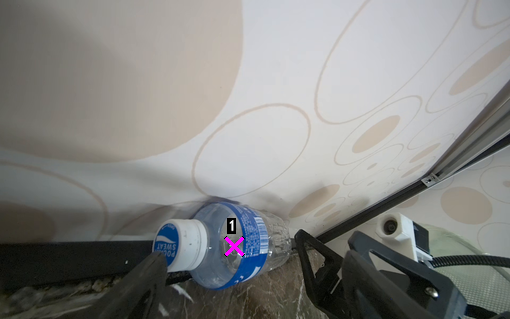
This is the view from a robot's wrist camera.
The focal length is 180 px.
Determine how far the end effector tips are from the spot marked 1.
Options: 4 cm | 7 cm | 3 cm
4 cm
